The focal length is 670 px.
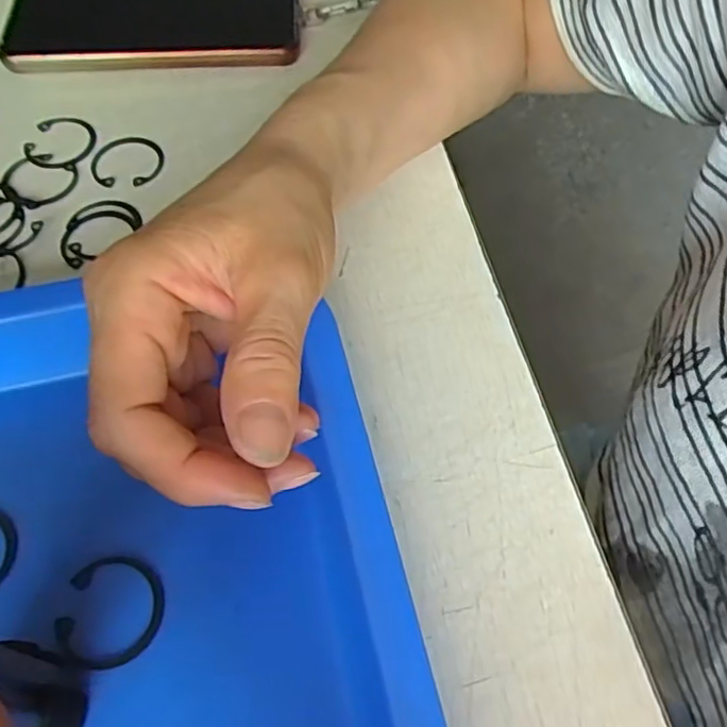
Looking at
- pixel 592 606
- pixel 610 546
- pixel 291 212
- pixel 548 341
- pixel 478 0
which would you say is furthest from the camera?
pixel 548 341

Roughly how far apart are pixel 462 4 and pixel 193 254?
0.200 m

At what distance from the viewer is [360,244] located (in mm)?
309

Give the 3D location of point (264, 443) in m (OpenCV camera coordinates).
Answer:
(-0.025, 0.020, 0.166)

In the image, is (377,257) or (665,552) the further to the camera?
(377,257)

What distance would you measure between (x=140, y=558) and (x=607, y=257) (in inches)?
46.03

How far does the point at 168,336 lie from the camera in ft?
0.603

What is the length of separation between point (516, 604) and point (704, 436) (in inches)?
3.30

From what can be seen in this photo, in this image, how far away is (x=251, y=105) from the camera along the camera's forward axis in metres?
0.363

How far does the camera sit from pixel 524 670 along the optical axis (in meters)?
0.220

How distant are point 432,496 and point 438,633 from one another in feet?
0.157

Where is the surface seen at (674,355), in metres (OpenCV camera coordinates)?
(0.113, -0.003, 0.243)

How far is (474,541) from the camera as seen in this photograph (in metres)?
0.242

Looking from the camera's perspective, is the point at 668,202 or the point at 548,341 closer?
the point at 548,341

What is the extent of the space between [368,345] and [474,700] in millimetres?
138

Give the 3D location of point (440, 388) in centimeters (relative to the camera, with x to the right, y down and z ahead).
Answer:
(3.1, 1.0, 27.3)

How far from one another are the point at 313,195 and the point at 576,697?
0.180 m

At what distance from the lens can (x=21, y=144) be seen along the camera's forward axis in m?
0.344

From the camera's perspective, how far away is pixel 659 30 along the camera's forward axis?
10.58 inches

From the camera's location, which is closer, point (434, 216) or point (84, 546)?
point (84, 546)

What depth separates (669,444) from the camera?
235 millimetres

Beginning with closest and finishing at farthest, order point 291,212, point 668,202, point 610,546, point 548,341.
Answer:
point 291,212, point 610,546, point 548,341, point 668,202

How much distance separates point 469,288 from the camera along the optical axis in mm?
297
